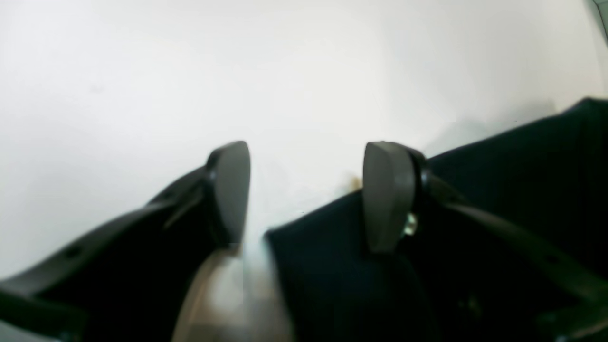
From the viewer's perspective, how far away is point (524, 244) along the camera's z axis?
0.056m

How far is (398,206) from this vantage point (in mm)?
80

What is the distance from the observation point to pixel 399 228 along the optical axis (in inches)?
3.31

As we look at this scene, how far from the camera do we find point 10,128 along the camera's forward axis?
0.091 meters

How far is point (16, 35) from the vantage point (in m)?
0.094
